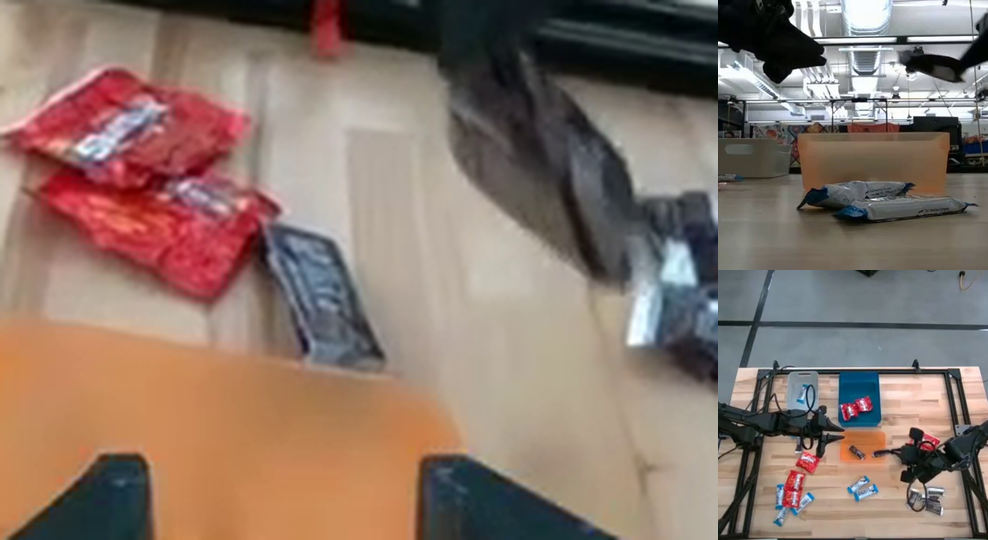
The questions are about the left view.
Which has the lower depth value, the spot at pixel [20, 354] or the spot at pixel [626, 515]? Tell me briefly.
The spot at pixel [20, 354] is nearer the lens.
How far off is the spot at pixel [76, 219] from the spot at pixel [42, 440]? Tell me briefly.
Close to 5.4 in.
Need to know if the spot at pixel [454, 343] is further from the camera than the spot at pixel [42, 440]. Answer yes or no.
Yes
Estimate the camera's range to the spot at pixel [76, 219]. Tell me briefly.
I'd say 17.2 in.
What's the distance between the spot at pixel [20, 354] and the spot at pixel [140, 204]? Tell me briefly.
Just about 6.3 in.
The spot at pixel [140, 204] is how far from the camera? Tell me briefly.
I'd estimate 17.8 in.
